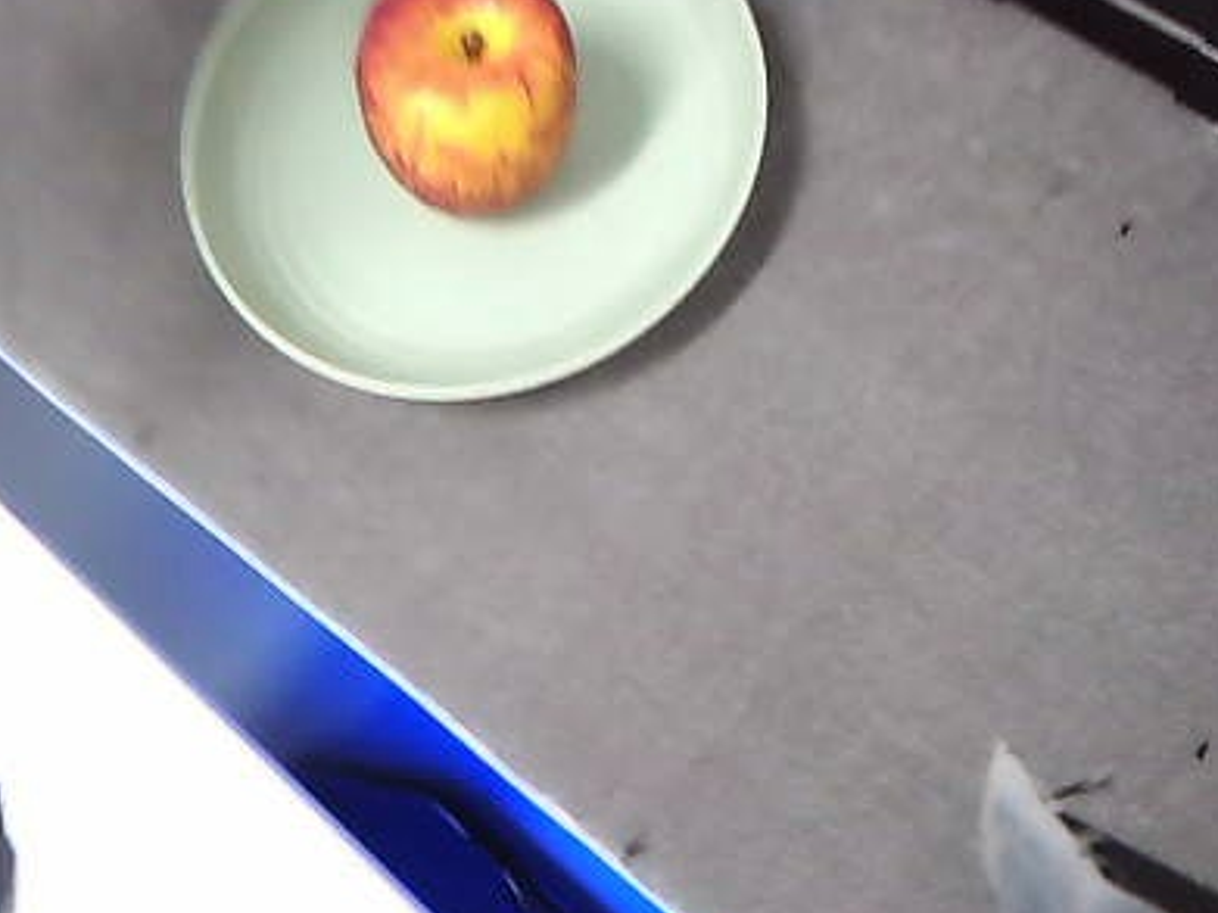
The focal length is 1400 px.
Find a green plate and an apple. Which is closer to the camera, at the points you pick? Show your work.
Green plate: pixel (403, 297), depth ≈ 47.5 cm
Apple: pixel (465, 54), depth ≈ 42.8 cm
Depths: 42.8 < 47.5
Closer: apple
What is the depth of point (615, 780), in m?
0.422
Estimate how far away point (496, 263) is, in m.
0.474
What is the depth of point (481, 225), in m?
0.479
